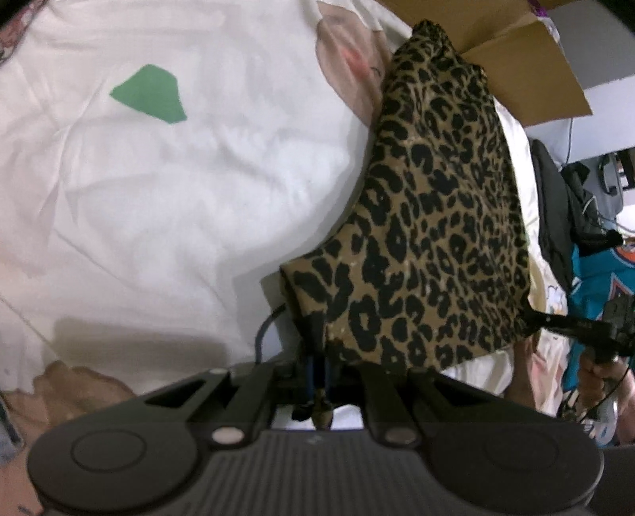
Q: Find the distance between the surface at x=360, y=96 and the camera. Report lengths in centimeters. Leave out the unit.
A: 22.0
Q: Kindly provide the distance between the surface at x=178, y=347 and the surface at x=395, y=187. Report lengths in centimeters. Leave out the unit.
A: 17.8
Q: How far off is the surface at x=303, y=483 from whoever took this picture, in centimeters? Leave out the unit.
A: 4.4
